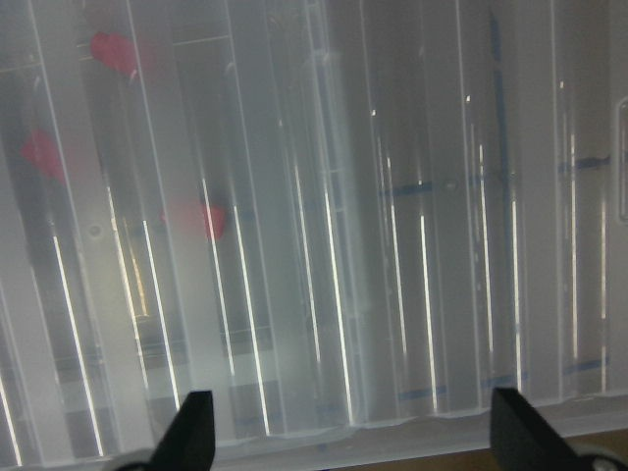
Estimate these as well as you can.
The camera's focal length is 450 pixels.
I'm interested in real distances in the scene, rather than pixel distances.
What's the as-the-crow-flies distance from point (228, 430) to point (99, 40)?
30.6 cm
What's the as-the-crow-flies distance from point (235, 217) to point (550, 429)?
25.7 cm
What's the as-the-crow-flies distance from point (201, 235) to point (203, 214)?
1.6 cm
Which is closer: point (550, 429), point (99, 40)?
point (550, 429)
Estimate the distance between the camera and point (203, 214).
33.4 cm
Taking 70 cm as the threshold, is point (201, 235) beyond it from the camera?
no
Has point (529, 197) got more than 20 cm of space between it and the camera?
yes
